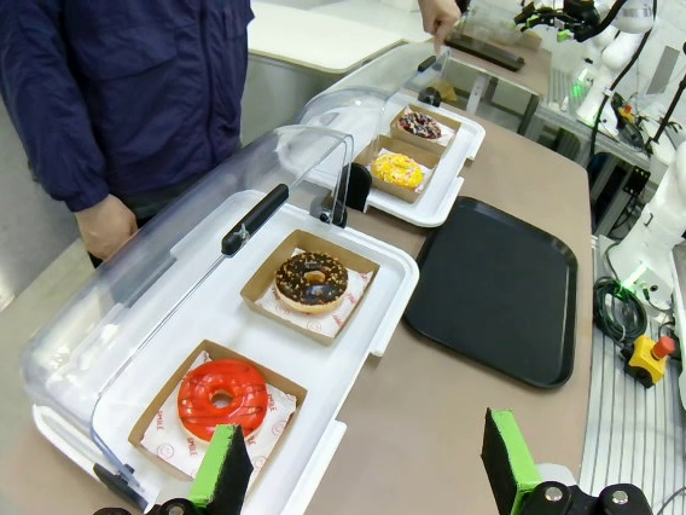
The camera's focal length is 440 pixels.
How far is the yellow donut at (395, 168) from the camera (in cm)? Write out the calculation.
Physical size ~ 8.9 cm
Opposite edges: (375, 161), (423, 177)
Size in pixels = sqrt((423 - 375)**2 + (177 - 161)**2) = 51 px
Depth = focal length * physical size / size in pixels = 440 * 8.9 / 51 = 76.8 cm
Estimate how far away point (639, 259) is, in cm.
94.3
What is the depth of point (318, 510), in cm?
39.9
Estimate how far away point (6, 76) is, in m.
0.367
